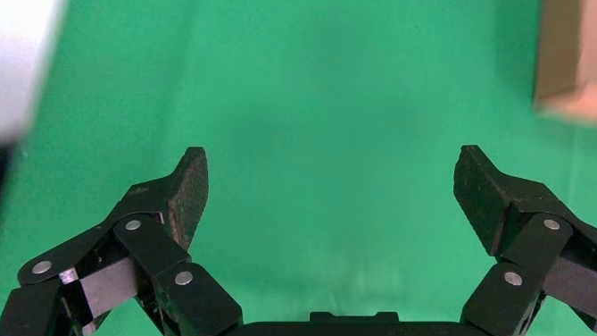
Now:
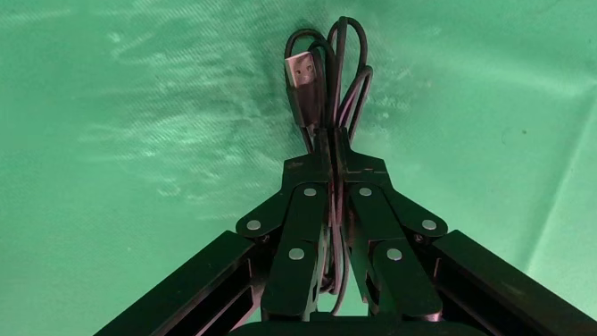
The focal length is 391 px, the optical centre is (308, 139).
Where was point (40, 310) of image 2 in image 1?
out of view
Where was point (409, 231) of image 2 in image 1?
on the gripper
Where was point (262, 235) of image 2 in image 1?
on the gripper
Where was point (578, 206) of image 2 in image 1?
out of view
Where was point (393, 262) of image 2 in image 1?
on the gripper
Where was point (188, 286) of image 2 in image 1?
on the gripper
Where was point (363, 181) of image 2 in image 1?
on the gripper
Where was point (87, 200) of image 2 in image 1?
out of view
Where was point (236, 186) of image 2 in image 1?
out of view
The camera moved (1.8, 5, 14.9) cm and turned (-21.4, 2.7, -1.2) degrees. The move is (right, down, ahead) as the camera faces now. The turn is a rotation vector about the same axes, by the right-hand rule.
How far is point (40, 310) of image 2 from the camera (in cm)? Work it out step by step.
In image 1: out of view, so can't triangulate
Depth ~ 18.9 cm
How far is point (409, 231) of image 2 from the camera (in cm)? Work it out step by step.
In image 1: it moves with the camera, so can't triangulate
Depth ~ 10.3 cm
